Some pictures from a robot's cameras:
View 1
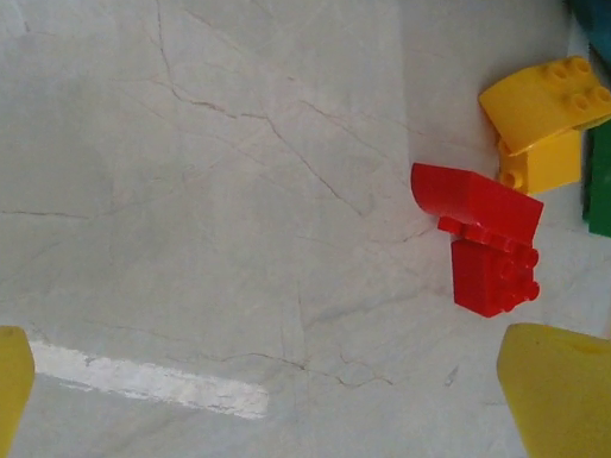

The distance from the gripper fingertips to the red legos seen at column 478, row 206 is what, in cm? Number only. 12.2
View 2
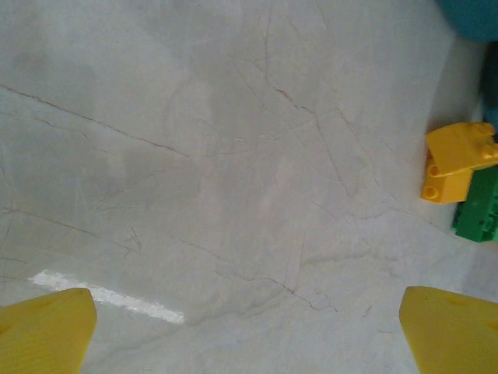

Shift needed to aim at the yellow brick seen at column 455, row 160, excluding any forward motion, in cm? right by 14.1 / up by 0.0
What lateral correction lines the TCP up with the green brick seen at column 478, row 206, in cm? right by 19.4
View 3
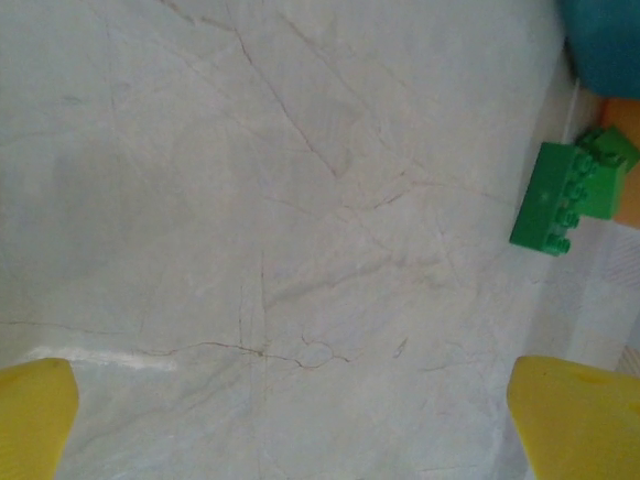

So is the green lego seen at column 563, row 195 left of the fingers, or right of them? right
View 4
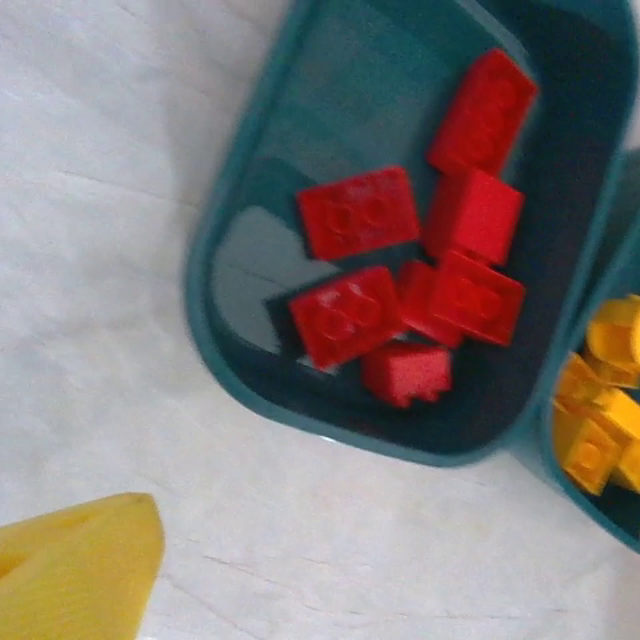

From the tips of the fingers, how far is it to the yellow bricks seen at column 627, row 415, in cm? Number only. 23.7
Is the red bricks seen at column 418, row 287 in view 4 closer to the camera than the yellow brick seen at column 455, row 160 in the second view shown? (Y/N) N
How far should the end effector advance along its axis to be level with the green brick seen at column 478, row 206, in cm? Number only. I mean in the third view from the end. 15.0
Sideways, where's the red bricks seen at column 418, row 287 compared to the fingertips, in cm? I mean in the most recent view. right by 1.0
